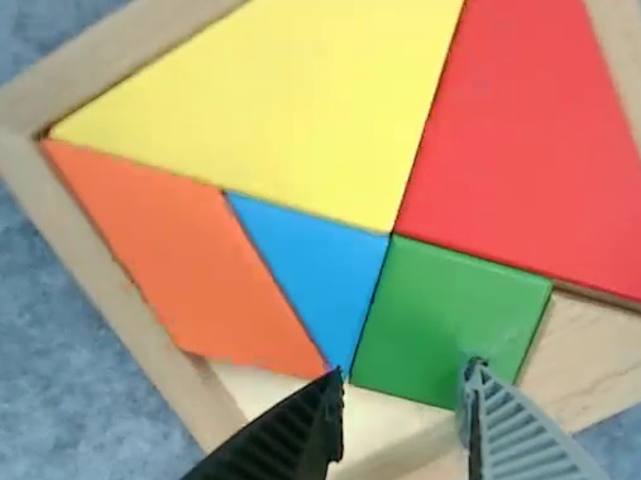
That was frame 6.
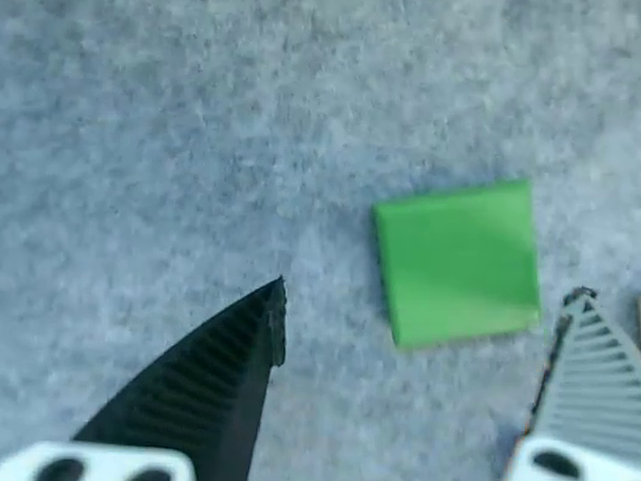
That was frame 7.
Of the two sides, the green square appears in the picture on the right.
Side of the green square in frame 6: right.
